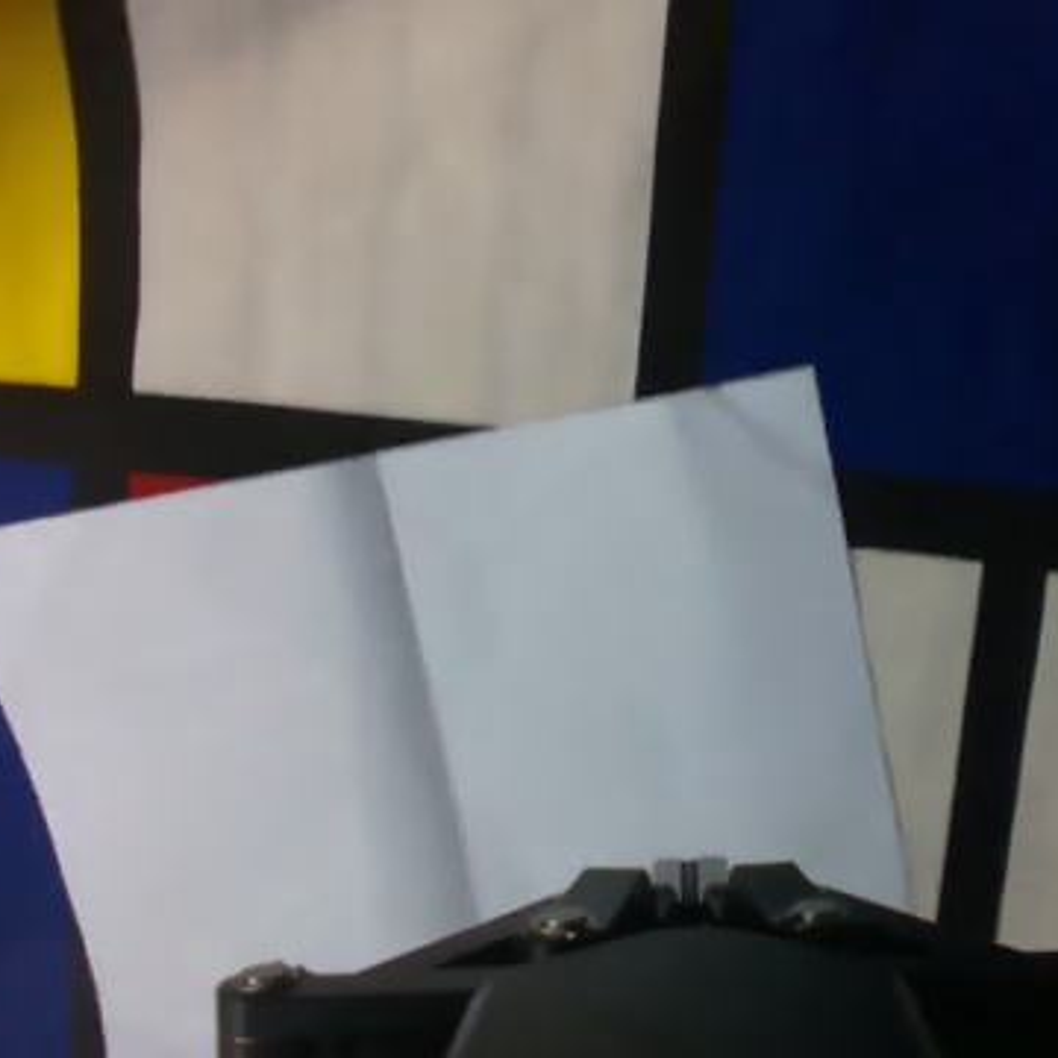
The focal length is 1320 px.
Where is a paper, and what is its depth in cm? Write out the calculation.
Pixel: (433, 674)
Edge pixels: (41, 802), (860, 641)
Span in the image = √((860 - 41)² + (802 - 641)²) = 835 px
Actual span ≈ 28.8 cm
Depth = focal length · actual span / span in the image = 1320 · 28.8 / 835 = 45.5 cm
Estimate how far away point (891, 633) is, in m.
0.43
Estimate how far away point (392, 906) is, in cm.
46.0
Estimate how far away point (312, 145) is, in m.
0.42
